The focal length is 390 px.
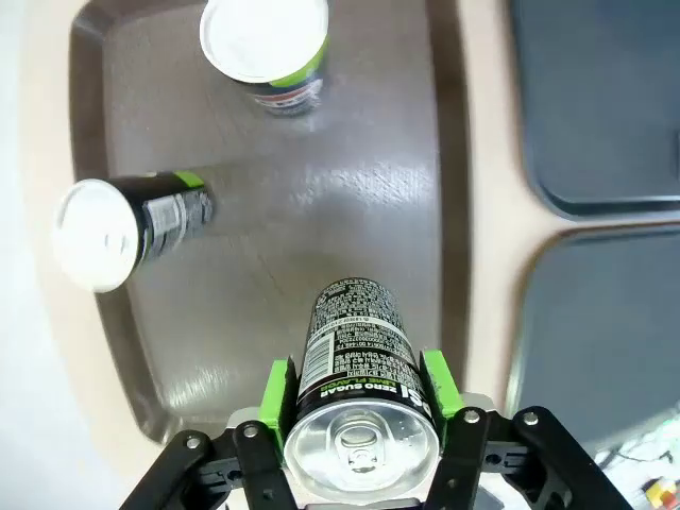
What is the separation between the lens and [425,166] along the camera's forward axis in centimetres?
26.3

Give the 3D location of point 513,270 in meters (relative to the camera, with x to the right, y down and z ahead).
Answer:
(0.139, 0.008, 0.288)

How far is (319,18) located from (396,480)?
0.554 ft

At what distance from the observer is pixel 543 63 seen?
24.1 centimetres

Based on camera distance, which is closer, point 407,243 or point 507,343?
point 407,243

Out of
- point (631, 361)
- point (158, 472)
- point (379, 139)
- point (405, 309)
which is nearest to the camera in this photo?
point (158, 472)

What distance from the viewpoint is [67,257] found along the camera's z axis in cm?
15.8

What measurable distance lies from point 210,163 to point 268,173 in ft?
0.141

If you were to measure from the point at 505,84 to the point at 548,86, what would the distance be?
0.126ft

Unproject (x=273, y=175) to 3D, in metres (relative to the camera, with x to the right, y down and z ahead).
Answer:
(-0.047, -0.059, 0.263)

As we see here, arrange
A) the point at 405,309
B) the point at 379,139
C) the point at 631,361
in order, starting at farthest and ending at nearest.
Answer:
the point at 631,361 > the point at 405,309 > the point at 379,139

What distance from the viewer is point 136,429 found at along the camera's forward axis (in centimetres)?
32.6

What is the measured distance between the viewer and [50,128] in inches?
9.72

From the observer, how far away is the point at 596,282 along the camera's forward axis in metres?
0.292

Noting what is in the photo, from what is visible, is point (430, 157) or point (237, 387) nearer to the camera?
point (430, 157)

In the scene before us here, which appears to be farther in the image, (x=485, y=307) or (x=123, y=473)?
(x=123, y=473)

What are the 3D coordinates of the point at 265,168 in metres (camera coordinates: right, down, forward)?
(-0.053, -0.064, 0.261)

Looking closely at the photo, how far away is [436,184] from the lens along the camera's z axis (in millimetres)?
267

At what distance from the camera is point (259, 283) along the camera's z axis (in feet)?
0.932

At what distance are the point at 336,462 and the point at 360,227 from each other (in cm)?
18.8

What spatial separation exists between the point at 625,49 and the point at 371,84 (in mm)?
239

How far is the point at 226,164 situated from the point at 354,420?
0.683ft

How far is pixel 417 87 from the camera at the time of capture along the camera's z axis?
0.248 meters
